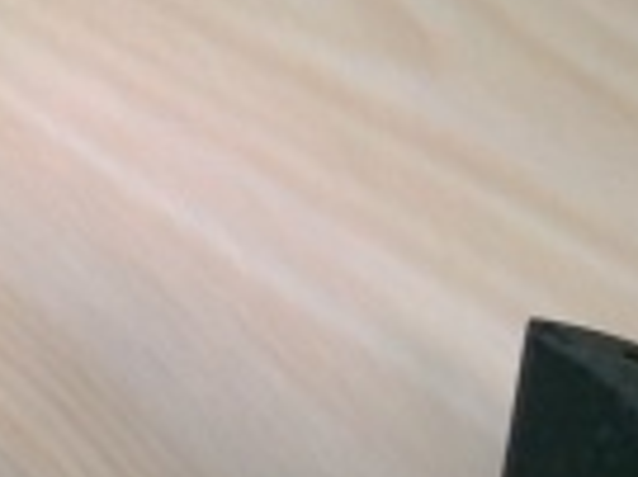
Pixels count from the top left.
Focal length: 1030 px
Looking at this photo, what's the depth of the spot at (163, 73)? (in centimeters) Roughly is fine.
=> 16 cm
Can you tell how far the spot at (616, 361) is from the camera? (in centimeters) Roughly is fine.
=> 9 cm
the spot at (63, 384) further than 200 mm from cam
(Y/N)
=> N
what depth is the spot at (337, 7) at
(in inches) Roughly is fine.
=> 7 in
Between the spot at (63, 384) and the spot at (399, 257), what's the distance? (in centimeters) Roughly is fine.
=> 5 cm
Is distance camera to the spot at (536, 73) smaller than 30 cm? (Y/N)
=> Y
